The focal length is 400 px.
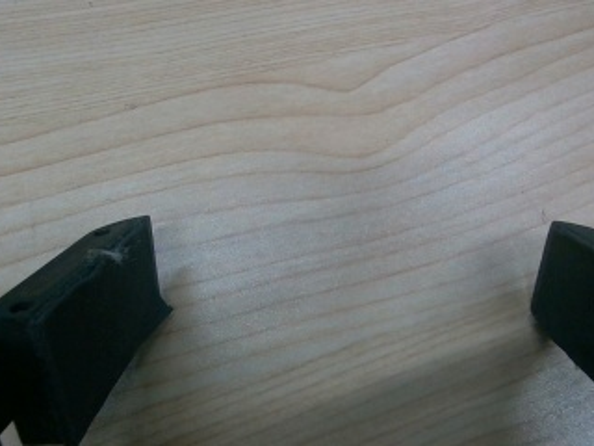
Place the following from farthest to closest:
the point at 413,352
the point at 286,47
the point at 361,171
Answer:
the point at 286,47, the point at 361,171, the point at 413,352

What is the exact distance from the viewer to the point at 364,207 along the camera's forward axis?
111mm

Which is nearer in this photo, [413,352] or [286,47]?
[413,352]

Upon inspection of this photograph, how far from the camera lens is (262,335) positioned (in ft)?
0.320

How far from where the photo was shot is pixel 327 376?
9.3 centimetres

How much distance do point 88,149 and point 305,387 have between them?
3.61 inches

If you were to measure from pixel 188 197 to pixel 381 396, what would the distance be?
0.235ft

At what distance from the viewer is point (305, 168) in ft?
0.383

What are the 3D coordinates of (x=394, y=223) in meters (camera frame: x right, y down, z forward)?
(0.026, 0.000, 0.109)

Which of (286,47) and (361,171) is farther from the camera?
(286,47)

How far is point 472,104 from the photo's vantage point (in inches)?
4.93

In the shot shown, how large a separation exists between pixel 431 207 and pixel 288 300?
47 mm

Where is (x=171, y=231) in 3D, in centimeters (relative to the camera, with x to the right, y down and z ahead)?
(-3.4, 0.2, 10.9)

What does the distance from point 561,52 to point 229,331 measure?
14.0cm

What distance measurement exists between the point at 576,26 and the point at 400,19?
0.204 ft

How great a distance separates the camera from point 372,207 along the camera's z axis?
111 millimetres

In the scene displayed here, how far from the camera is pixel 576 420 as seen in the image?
8.7 cm

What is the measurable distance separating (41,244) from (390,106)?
0.107 meters

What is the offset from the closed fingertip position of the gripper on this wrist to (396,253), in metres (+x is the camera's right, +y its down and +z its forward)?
(0.013, 0.000, -0.008)

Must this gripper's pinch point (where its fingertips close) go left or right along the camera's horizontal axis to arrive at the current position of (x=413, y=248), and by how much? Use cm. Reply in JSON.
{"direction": "right", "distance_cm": 1.8}

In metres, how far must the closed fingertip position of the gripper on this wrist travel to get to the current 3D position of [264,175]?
0.031

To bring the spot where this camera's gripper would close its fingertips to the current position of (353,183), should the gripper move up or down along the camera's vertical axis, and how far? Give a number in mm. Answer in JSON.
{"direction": "up", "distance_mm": 19}

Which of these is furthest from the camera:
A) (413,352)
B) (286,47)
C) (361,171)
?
(286,47)

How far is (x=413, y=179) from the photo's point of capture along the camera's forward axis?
114 mm

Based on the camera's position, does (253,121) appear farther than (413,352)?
Yes

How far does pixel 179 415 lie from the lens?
91 mm

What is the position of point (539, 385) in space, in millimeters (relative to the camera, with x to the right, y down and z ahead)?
(56, 37, 90)
